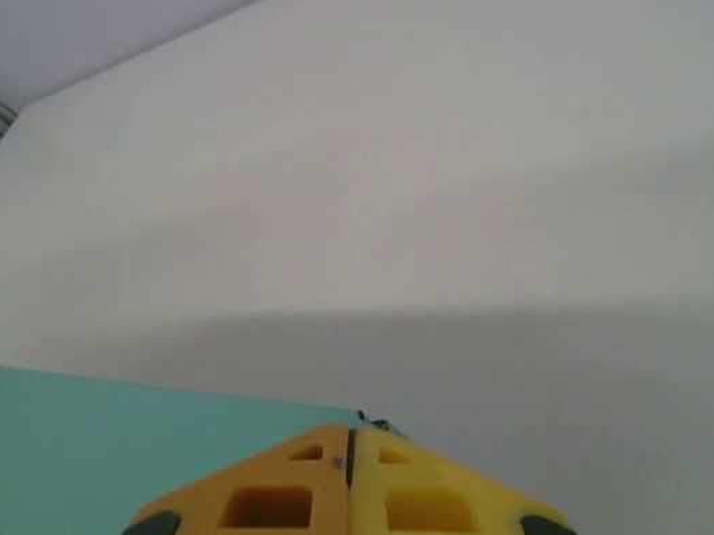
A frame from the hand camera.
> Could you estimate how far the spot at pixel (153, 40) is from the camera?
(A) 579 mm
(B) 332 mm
A
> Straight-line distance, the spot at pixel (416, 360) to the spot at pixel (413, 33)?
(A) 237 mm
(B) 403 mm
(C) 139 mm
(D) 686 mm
A
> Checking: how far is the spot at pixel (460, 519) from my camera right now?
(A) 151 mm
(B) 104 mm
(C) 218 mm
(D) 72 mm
D
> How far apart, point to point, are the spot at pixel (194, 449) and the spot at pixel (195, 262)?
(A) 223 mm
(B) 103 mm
A
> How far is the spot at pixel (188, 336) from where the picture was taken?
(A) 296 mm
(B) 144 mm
A
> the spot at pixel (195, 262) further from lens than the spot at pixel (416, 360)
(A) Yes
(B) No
A
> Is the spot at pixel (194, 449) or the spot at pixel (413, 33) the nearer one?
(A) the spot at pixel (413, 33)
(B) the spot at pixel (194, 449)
B
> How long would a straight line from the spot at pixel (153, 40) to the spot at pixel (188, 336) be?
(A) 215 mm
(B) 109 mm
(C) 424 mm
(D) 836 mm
C
